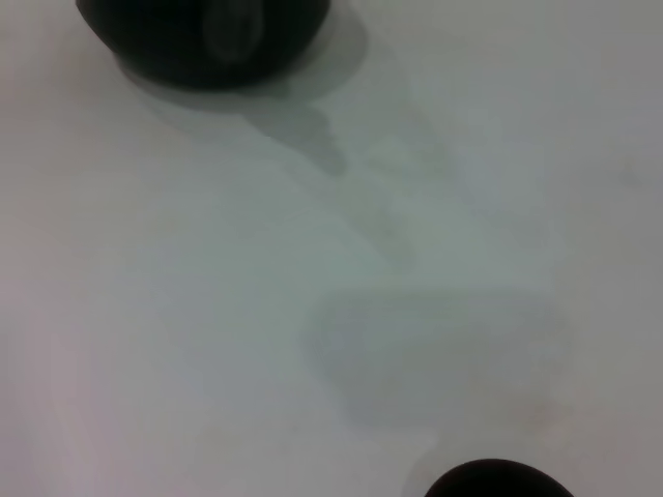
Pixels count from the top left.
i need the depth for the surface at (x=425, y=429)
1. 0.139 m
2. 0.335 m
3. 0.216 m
3. 0.216 m
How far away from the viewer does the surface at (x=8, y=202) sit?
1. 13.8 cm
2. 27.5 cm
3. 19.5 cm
2. 27.5 cm
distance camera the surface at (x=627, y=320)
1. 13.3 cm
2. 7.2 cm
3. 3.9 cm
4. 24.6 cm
4. 24.6 cm
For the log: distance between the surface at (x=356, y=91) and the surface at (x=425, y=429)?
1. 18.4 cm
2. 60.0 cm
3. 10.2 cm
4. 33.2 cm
1. 18.4 cm
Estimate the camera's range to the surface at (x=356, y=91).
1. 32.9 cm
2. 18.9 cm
1. 32.9 cm
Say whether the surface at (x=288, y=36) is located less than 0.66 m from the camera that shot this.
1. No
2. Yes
2. Yes
